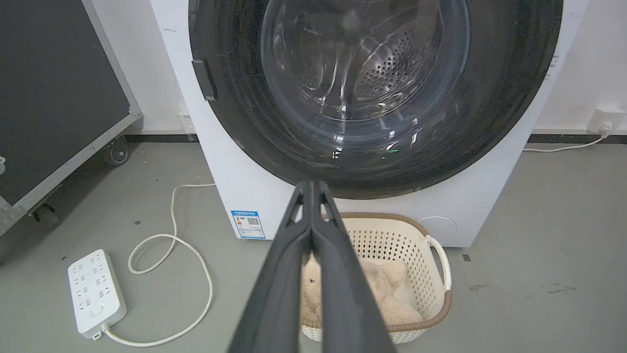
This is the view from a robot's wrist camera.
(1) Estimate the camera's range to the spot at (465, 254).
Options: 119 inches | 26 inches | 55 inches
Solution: 26 inches
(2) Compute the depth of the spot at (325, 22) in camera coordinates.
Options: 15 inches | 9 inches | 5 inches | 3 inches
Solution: 15 inches
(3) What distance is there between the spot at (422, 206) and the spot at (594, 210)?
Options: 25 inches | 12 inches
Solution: 25 inches
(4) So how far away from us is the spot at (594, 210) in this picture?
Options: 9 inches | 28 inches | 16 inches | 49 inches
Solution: 28 inches
